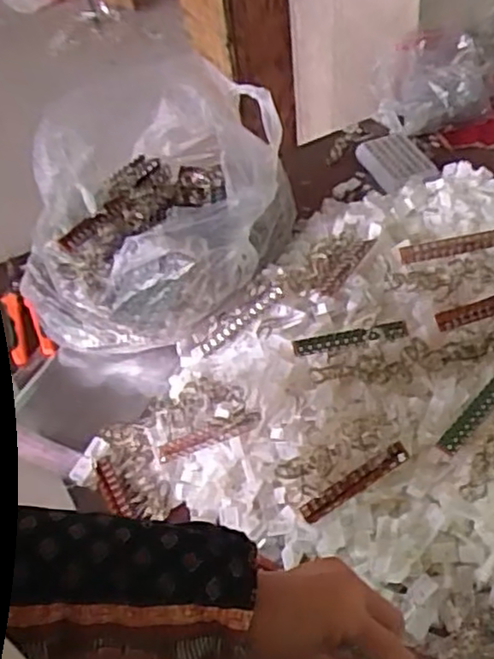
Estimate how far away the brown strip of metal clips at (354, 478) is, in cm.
70.3
